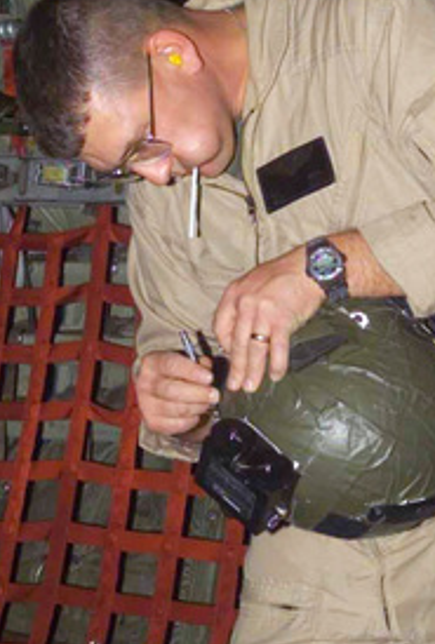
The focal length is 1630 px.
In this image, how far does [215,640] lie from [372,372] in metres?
2.65

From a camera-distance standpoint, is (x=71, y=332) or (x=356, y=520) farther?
(x=71, y=332)

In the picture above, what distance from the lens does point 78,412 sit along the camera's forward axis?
576 centimetres

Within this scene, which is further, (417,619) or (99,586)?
(99,586)

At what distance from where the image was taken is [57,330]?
6410 mm

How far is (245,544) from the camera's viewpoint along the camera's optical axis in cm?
541

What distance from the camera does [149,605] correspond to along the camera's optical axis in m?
5.58

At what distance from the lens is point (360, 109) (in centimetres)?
297

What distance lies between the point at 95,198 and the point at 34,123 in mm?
2771

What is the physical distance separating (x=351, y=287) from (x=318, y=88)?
45cm

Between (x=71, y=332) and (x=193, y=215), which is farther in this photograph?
(x=71, y=332)

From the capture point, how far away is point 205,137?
2.92m

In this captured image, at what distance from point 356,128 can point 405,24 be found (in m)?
0.22

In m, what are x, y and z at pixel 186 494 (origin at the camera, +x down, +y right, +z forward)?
(0.59, -0.10, 5.64)

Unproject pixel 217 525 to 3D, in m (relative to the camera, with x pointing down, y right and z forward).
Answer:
(0.72, 0.00, 5.94)

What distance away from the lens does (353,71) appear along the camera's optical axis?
2947 millimetres

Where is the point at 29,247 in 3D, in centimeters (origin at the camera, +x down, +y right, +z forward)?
(-28, -70, 606)

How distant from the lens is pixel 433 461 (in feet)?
9.24

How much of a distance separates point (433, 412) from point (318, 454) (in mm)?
210

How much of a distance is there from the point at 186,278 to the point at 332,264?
24.9 inches

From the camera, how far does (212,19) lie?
3.03m
